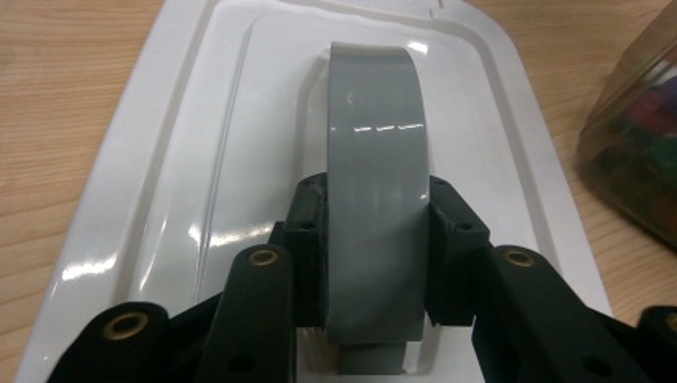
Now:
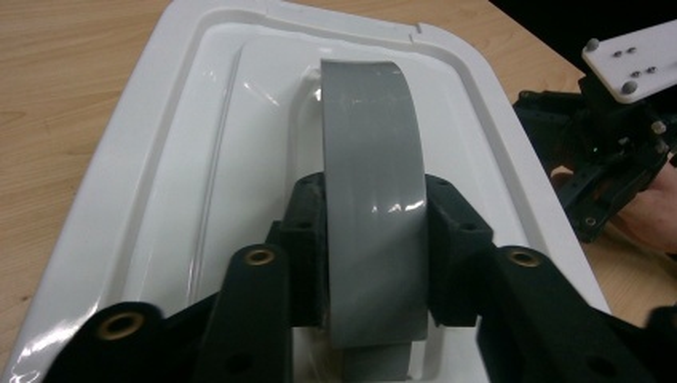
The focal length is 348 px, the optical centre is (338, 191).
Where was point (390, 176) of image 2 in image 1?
moved
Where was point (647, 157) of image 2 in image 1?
out of view
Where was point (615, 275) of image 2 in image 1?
out of view
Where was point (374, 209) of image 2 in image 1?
moved
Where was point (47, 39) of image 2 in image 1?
out of view
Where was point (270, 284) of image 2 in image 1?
on the gripper
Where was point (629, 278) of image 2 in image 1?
out of view
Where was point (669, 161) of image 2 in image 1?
out of view
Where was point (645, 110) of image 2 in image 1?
out of view
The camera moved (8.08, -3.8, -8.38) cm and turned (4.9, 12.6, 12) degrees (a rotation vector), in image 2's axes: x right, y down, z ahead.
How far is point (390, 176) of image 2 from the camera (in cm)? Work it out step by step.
Match in image 1: it moved, so can't triangulate
Depth by eye ≈ 8.8 cm
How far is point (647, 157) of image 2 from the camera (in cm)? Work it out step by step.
Match in image 1: out of view, so can't triangulate
Depth by eye ≈ 21.3 cm
